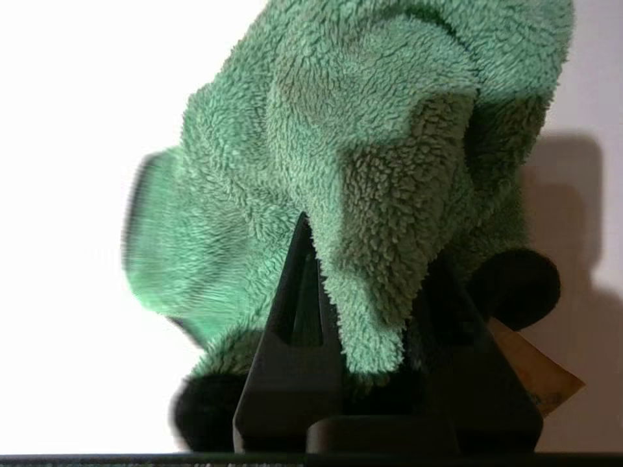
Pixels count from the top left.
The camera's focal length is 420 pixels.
distance from camera to the surface at (x=597, y=360): 5.8 inches.
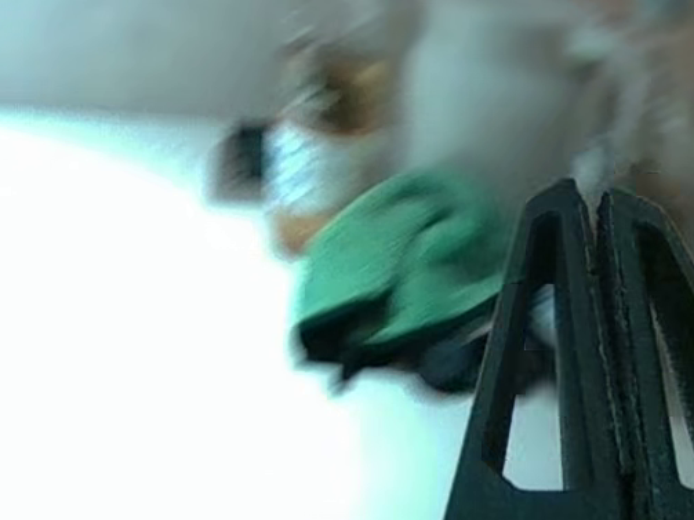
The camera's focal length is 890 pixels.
distance from camera to the surface at (x=435, y=117): 22.2 inches.
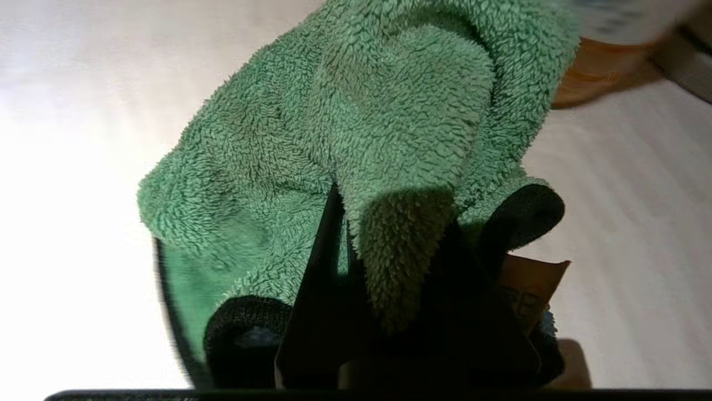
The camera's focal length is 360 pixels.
distance from camera to the surface at (x=253, y=209): 4.6 inches.
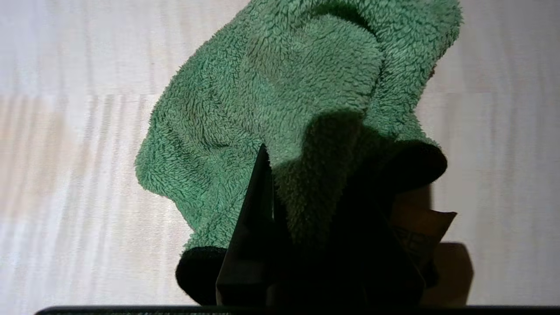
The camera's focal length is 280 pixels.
distance from camera to the surface at (x=475, y=169): 5.1 inches.
